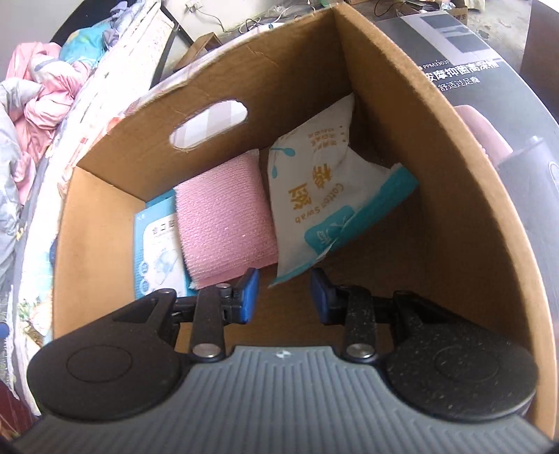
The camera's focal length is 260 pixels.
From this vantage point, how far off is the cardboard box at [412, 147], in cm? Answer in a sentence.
In this image, the depth of the cardboard box at [412, 147] is roughly 12.4 cm.
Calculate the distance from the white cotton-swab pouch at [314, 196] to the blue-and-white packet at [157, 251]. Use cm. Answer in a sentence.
The straight-line distance between the white cotton-swab pouch at [314, 196] and the blue-and-white packet at [157, 251] is 16.4 cm.
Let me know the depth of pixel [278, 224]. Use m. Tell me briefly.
In camera coordinates, pixel [278, 224] has a depth of 0.190 m.
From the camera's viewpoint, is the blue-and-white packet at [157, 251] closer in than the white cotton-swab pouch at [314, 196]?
no
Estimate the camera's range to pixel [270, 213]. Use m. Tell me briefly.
Measured from the camera, pixel [270, 213] is 0.200 m away.
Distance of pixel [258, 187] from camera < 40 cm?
yes
